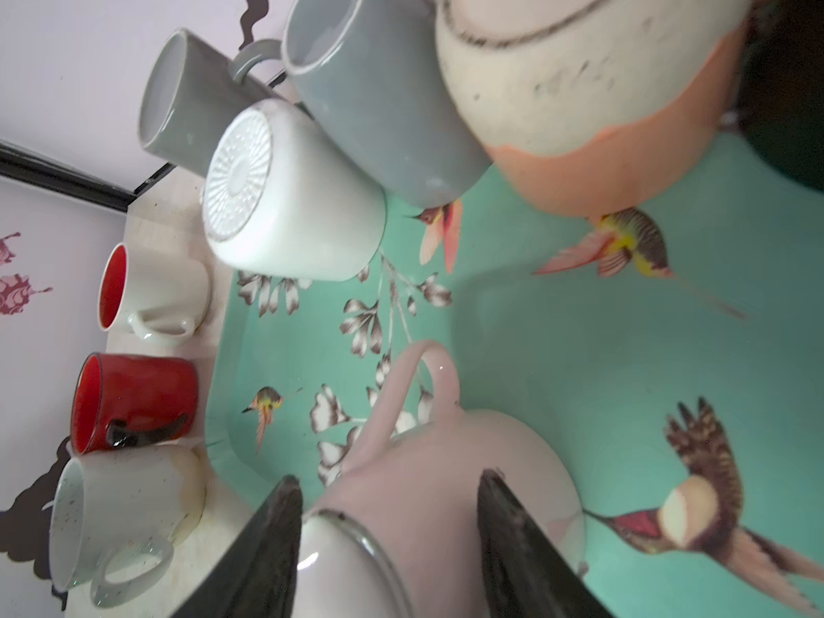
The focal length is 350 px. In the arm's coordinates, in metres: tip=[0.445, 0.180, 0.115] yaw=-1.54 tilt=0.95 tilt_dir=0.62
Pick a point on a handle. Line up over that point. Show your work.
Handle: at (110, 595)
Going straight down, the gripper lands at: (513, 457)
Error right in the picture ≈ -0.266 m
Error up in the picture ≈ -0.101 m
Picture right, in the arm's axes = (cos(yaw), sin(yaw)) = (cos(-1.54), sin(-1.54)) = (0.031, -1.000)
Picture up, in the arm's axes = (-sin(yaw), cos(yaw)) = (1.000, 0.031)
Move = error right · picture right + error up · picture up = -0.266 · (0.031, -1.000) + (-0.101) · (1.000, 0.031) = (-0.109, 0.263) m
Goal = tip + move = (0.445, 0.180) + (-0.109, 0.263) = (0.336, 0.443) m
Length of the move = √((-0.109)² + 0.263²) = 0.285 m
Lined up to begin with (within 0.02 m)? 0.285 ≥ 0.02, so no
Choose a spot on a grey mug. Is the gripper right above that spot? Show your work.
Grey mug: at (200, 88)
Going straight down, the gripper lands at: (513, 457)
Error right in the picture ≈ -0.131 m
Error up in the picture ≈ 0.193 m
Picture right, in the arm's axes = (cos(yaw), sin(yaw)) = (cos(-1.54), sin(-1.54)) = (0.031, -1.000)
Picture up, in the arm's axes = (-sin(yaw), cos(yaw)) = (1.000, 0.031)
Move = error right · picture right + error up · picture up = -0.131 · (0.031, -1.000) + 0.193 · (1.000, 0.031) = (0.189, 0.137) m
Goal = tip + move = (0.445, 0.180) + (0.189, 0.137) = (0.634, 0.317) m
Length of the move = √(0.189² + 0.137²) = 0.233 m
Lined up (within 0.02 m)? 0.233 ≥ 0.02, so no
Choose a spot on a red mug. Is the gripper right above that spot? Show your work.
Red mug: at (135, 402)
Going straight down, the gripper lands at: (513, 457)
Error right in the picture ≈ -0.326 m
Error up in the picture ≈ 0.022 m
Picture right, in the arm's axes = (cos(yaw), sin(yaw)) = (cos(-1.54), sin(-1.54)) = (0.031, -1.000)
Picture up, in the arm's axes = (-sin(yaw), cos(yaw)) = (1.000, 0.031)
Move = error right · picture right + error up · picture up = -0.326 · (0.031, -1.000) + 0.022 · (1.000, 0.031) = (0.012, 0.327) m
Goal = tip + move = (0.445, 0.180) + (0.012, 0.327) = (0.457, 0.507) m
Length of the move = √(0.012² + 0.327²) = 0.327 m
Lined up (within 0.02 m)? 0.327 ≥ 0.02, so no
